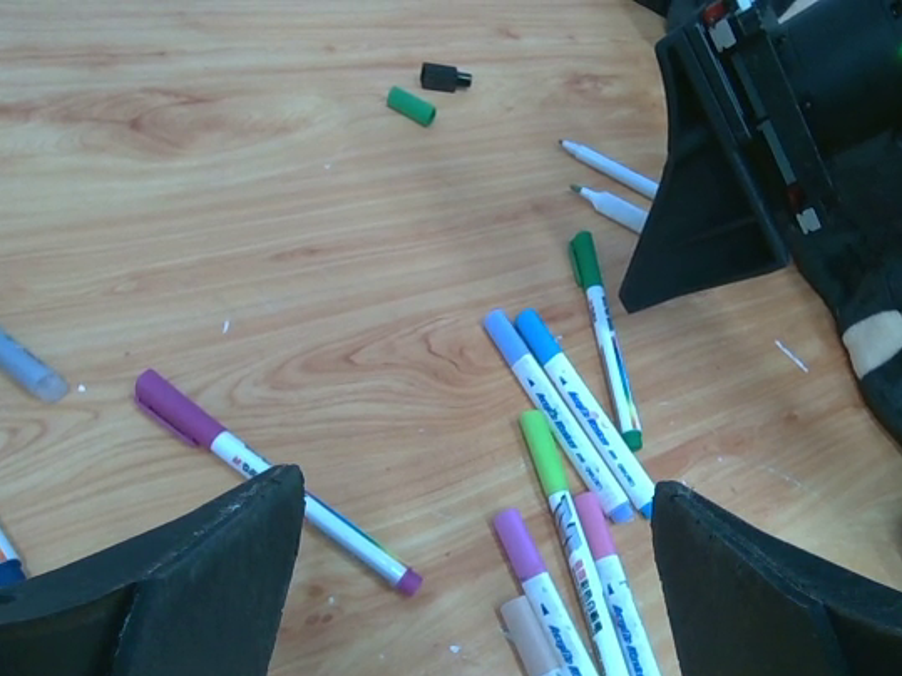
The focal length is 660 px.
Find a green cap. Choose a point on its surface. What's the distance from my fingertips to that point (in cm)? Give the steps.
Where the fingertips would meet: pixel (475, 489), depth ≈ 14.9 cm
Green cap: pixel (533, 422), depth ≈ 30.6 cm
Forward = object depth − fingertip depth = 30.6 − 14.9 = 15.7 cm
Right of the fingertips ≈ 2.6 cm
Down from the fingertips ≈ -1.2 cm
Total distance = √(forward² + right² + down²) = √(15.7² + 2.6² + (-1.2)²) = 16.0 cm
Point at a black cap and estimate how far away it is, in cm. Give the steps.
Position in the image: (437, 76)
Edges: (420, 74), (471, 82)
Size in the image = √((471 − 420)² + (82 − 74)²) = 52 px
Actual size ≈ 3.5 cm
Distance = focal length × actual size ÷ size in the image = 660 × 3.5 ÷ 52 = 44.4 cm
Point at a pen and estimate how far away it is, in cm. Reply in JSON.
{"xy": [581, 250], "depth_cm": 37.8}
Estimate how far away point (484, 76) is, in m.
0.46
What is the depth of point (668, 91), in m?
0.25
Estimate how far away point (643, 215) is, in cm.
40.9
